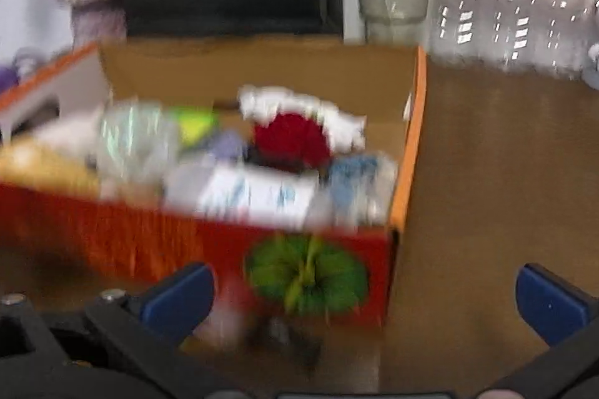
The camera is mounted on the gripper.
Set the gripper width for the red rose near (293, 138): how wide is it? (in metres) About 0.053 metres across.
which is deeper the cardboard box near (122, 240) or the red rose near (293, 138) The red rose.
